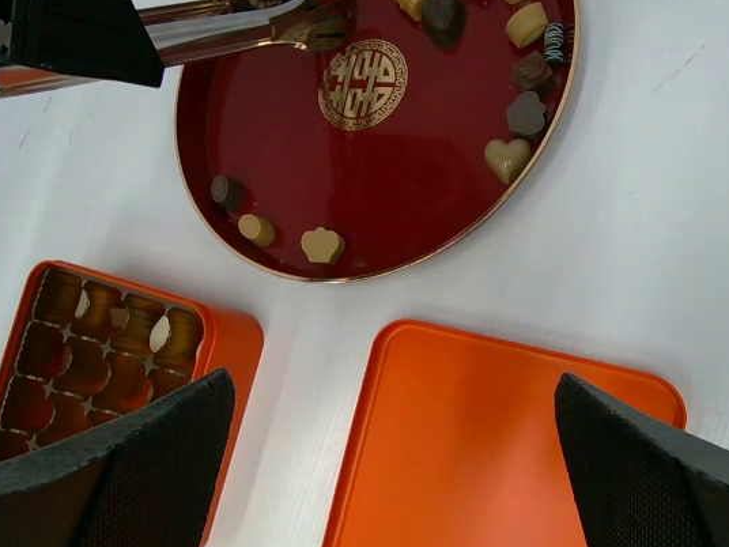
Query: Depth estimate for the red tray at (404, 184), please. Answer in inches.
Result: about 14.1 in
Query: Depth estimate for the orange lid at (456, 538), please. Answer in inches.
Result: about 12.5 in
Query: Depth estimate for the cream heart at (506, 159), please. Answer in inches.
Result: about 12.8 in
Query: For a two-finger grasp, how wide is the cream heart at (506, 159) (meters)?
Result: about 0.025 m
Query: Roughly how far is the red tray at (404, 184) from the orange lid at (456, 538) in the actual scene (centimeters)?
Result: about 22.8 cm
